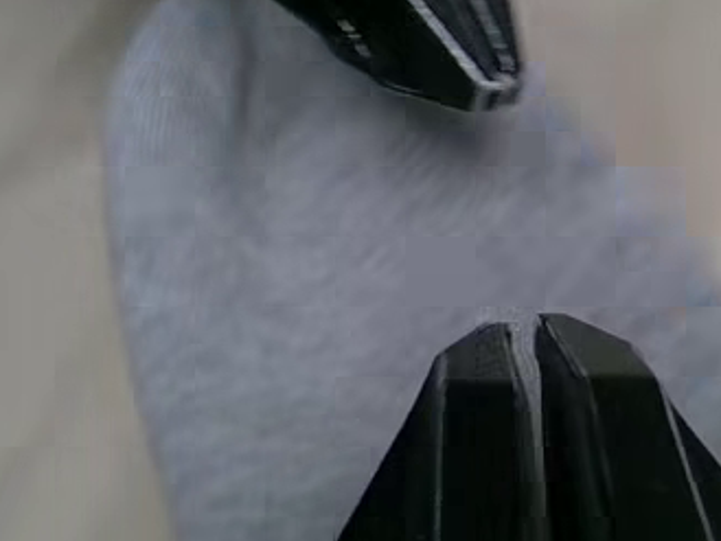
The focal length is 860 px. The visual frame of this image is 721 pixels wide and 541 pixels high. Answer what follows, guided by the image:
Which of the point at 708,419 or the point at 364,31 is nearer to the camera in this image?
the point at 708,419

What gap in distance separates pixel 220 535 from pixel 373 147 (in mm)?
64

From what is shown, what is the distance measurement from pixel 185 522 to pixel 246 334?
2.5 cm

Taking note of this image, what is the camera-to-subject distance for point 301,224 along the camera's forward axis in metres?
0.128

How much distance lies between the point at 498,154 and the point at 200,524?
6.7 centimetres

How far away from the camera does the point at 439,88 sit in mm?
122

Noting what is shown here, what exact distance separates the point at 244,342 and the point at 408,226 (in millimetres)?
28

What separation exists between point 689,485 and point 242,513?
0.053 m

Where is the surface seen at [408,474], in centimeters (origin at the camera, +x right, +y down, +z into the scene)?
(0.4, 1.6, 6.9)

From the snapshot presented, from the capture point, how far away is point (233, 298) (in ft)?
0.395

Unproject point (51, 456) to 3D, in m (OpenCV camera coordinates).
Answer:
(-0.043, 0.026, 0.128)

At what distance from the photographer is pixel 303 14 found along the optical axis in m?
0.139

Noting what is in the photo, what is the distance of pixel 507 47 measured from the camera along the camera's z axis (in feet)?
0.390

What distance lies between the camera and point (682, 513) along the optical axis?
0.062m

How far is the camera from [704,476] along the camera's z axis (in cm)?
6.5

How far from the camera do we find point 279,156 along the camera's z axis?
0.460 feet

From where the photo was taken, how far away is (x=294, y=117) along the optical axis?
0.147 metres

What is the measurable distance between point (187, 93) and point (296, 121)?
0.072 ft

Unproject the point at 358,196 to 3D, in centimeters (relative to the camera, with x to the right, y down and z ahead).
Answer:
(0.0, -1.1, 12.9)
